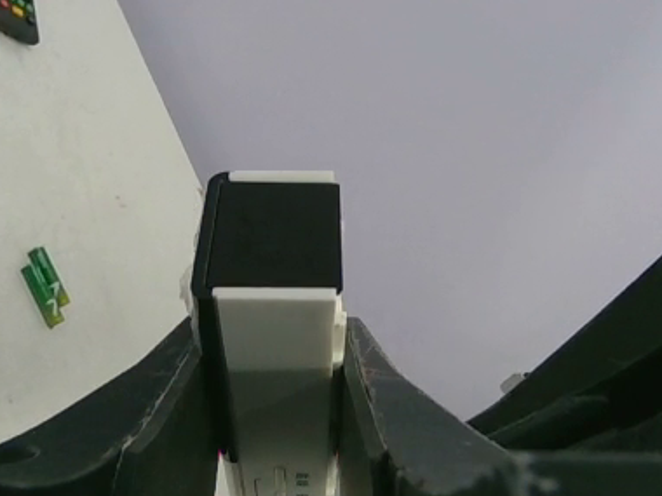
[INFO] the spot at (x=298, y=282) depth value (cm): 10.2
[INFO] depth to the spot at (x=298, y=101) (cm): 75.8
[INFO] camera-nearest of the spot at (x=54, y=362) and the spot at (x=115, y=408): spot at (x=115, y=408)
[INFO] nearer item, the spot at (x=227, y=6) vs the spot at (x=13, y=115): spot at (x=13, y=115)
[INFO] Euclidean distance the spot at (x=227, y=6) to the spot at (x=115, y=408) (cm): 72.9
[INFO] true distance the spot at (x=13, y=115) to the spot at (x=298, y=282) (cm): 46.4
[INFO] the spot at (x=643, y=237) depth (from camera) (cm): 72.8
